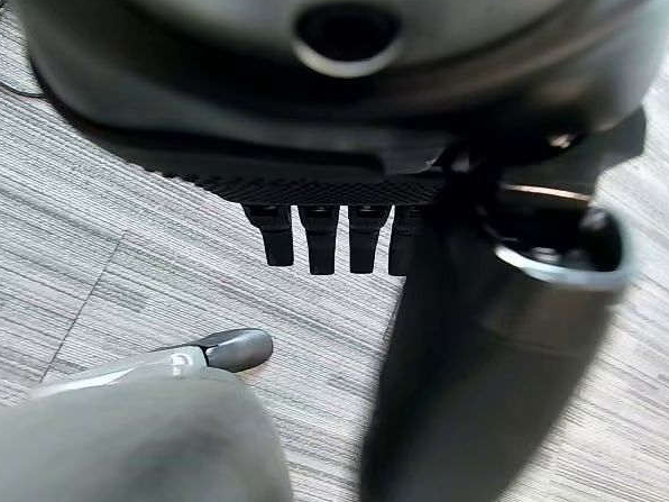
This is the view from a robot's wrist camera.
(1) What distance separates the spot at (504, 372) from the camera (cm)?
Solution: 6.4
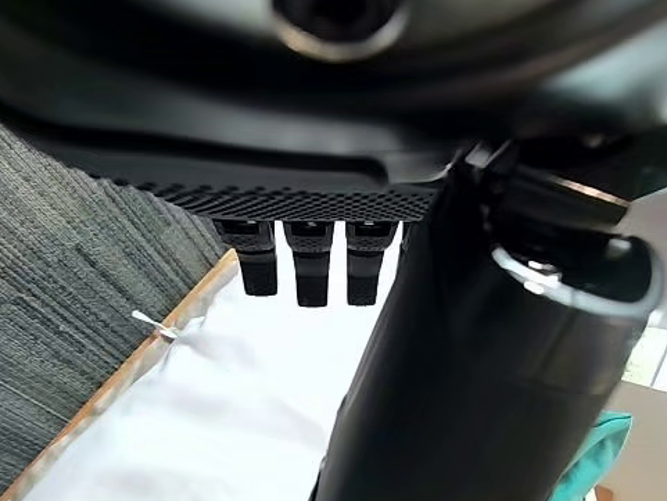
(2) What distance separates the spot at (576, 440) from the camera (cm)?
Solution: 6.5
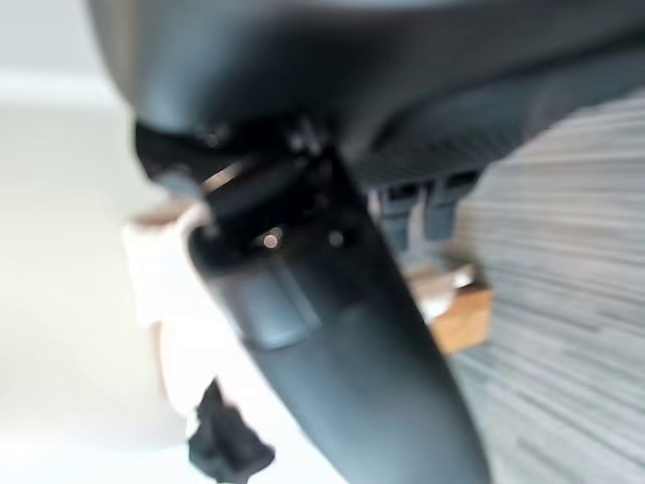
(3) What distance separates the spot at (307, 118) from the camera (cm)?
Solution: 6.0
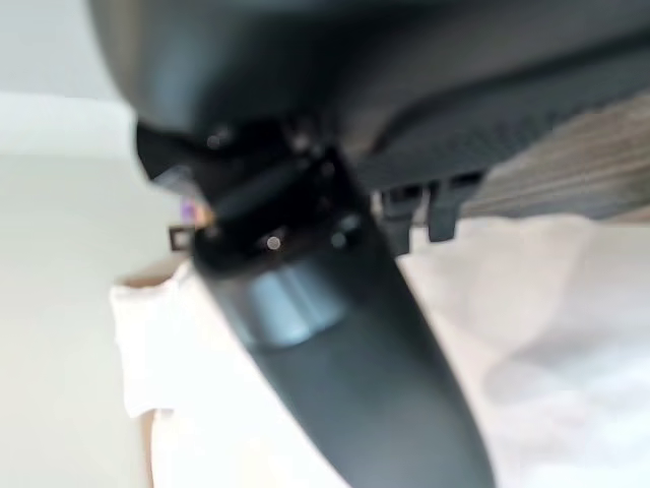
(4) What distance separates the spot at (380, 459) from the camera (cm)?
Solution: 7.4
